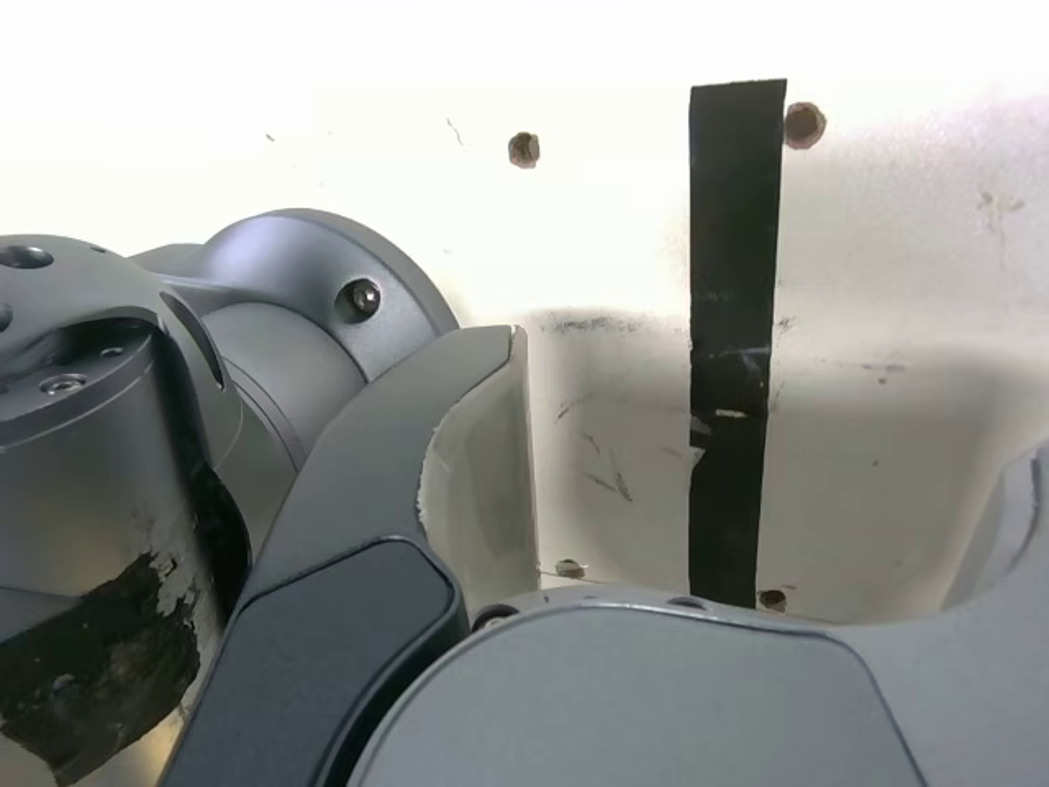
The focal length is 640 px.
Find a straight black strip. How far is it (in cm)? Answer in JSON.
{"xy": [733, 118], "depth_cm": 14.3}
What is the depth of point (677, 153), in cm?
15.1
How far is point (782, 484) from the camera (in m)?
0.18
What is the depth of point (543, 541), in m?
0.22
